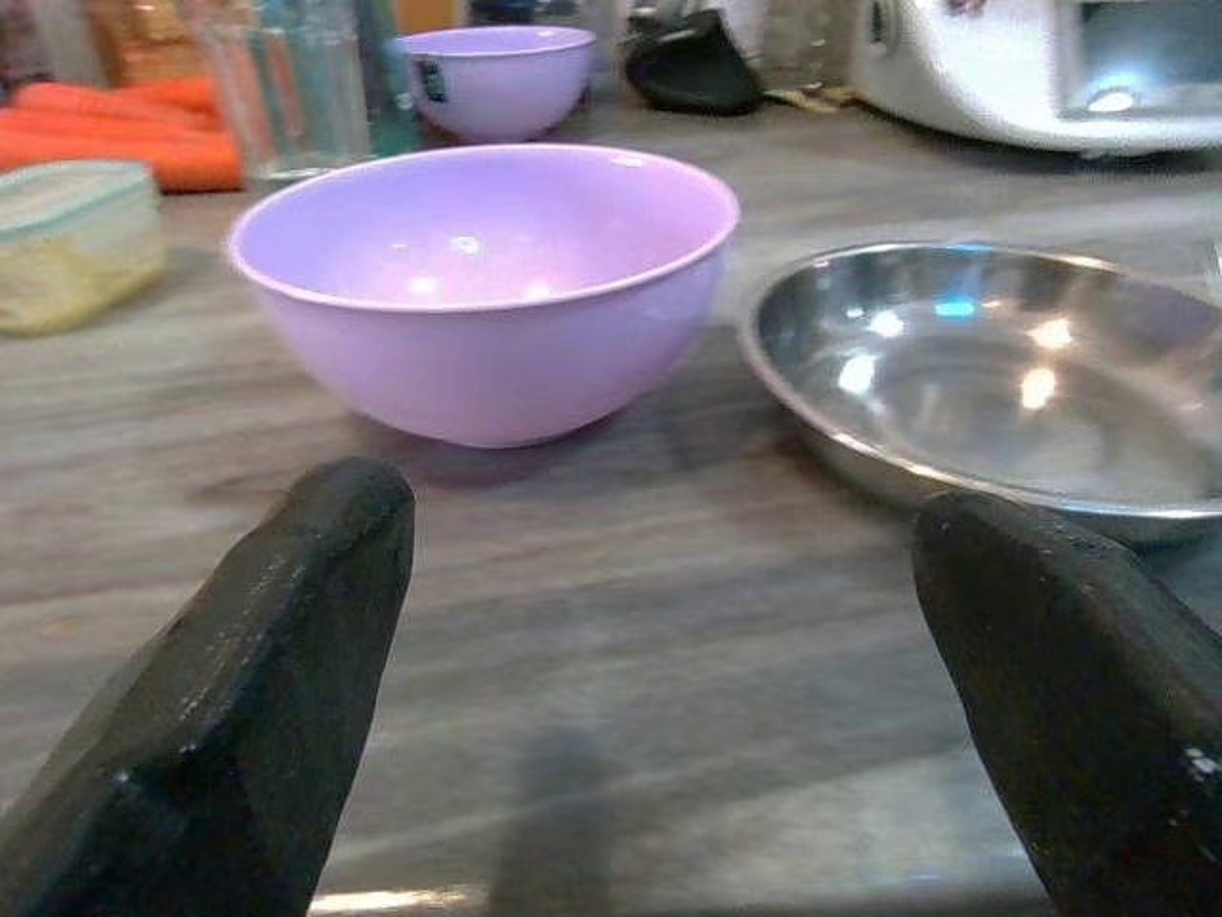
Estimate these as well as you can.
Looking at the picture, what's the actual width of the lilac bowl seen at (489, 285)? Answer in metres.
~0.108 metres
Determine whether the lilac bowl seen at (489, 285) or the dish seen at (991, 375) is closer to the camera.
the dish
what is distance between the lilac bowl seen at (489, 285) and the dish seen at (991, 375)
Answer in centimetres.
~16.5 centimetres
